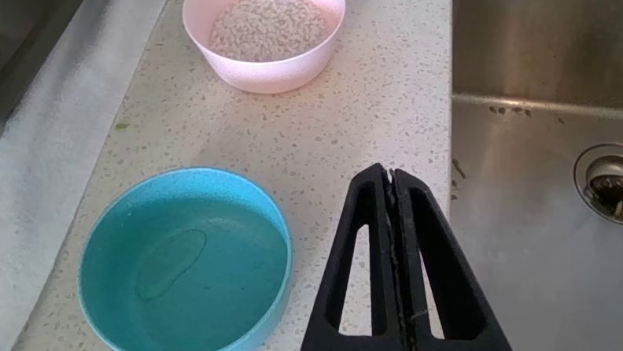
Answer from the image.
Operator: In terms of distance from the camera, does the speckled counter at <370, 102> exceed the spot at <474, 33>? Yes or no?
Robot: no
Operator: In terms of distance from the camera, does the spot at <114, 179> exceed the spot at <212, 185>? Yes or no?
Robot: yes
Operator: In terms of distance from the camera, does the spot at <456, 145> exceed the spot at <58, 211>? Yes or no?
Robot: yes
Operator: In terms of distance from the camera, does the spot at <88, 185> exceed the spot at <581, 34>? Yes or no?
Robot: no
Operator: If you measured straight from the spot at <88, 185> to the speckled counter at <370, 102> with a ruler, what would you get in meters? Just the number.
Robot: 0.220
